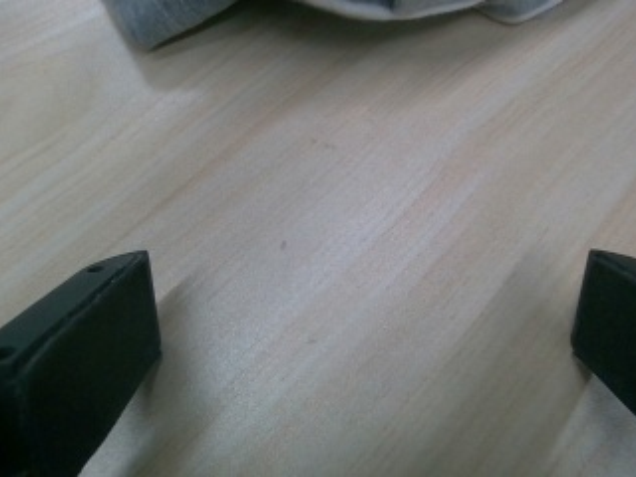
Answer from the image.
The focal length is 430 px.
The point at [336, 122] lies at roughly 12.4 cm from the camera.
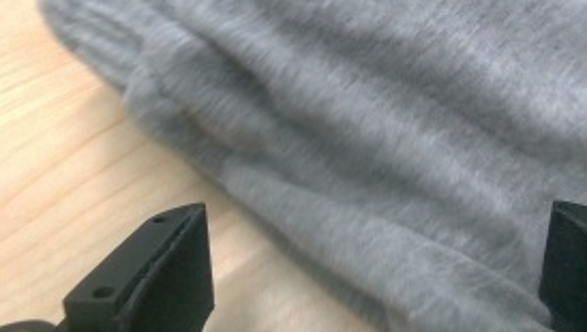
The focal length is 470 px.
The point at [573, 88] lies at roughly 11.5 cm from the camera.
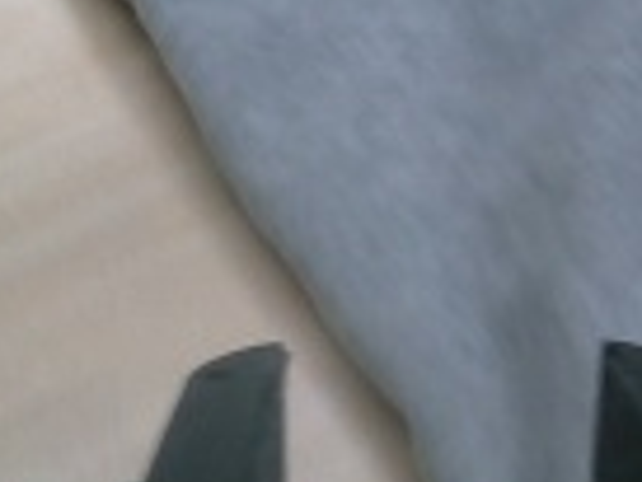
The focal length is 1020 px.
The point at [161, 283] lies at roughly 17.7 cm from the camera.
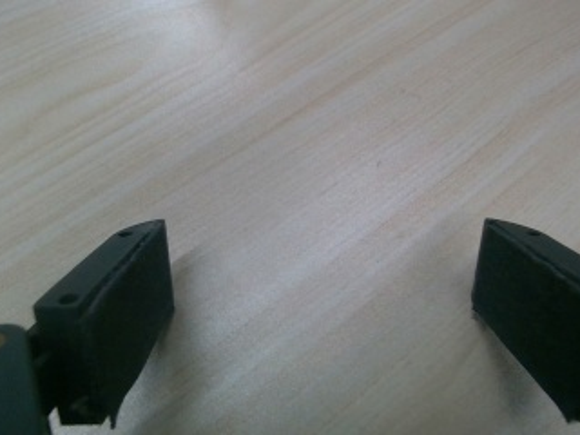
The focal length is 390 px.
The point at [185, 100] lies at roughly 13.1 cm from the camera.
